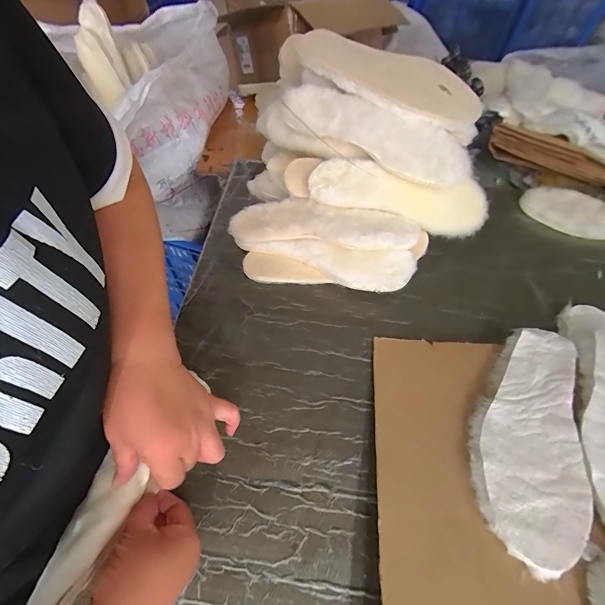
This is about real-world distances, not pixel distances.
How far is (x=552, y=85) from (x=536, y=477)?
2.669 ft

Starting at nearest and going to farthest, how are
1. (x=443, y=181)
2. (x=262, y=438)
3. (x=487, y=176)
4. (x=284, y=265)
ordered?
(x=262, y=438) → (x=443, y=181) → (x=284, y=265) → (x=487, y=176)

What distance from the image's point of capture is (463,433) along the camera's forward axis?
0.356 meters

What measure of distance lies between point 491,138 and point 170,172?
2.128ft

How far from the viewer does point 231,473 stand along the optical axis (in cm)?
36.4

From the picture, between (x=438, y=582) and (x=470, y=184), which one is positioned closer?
(x=438, y=582)

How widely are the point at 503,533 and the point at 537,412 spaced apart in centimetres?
13.2

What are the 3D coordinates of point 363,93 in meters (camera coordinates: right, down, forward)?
(0.084, -0.289, 0.456)

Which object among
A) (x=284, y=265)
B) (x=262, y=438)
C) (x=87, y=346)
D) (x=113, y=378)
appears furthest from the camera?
(x=284, y=265)

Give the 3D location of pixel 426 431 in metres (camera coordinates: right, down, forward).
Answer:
(0.138, 0.144, 0.368)

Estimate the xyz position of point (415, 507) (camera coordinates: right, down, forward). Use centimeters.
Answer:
(11.3, 20.4, 32.7)

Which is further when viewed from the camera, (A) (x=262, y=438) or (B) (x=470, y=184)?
(B) (x=470, y=184)

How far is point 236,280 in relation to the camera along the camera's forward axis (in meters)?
0.504

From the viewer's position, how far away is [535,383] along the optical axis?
0.380m

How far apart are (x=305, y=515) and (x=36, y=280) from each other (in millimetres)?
326

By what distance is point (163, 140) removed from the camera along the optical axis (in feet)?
2.210

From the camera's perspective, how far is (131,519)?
276 millimetres

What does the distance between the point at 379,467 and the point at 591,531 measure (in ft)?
0.608

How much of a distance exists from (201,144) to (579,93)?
823 millimetres

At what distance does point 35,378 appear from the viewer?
185 millimetres

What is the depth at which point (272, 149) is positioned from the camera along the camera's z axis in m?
0.616

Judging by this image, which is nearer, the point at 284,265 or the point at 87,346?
the point at 87,346

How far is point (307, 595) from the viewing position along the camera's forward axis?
314 mm
